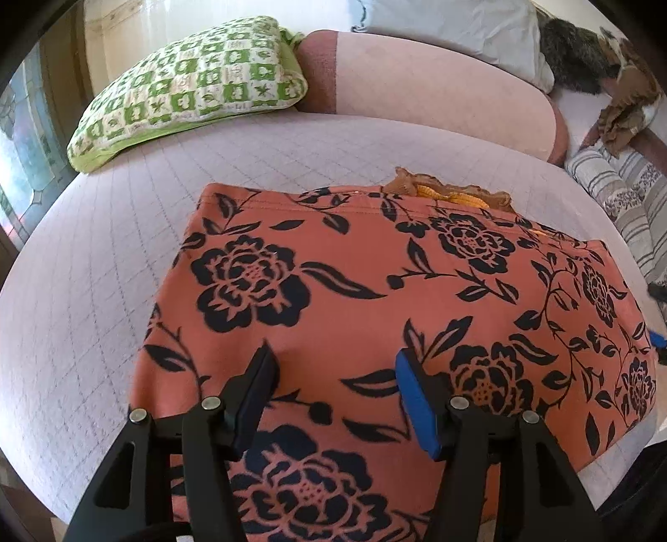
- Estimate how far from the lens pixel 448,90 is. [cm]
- Pixel 448,90 sits about 45.6 centimeters away.
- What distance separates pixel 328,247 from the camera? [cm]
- Its depth is about 18.0 centimeters.
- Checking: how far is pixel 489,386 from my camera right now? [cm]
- The depth is 11.5 centimeters.
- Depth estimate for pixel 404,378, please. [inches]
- Depth: 4.1 inches.
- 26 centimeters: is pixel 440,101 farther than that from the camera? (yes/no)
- yes
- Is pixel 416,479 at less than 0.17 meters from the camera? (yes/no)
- yes
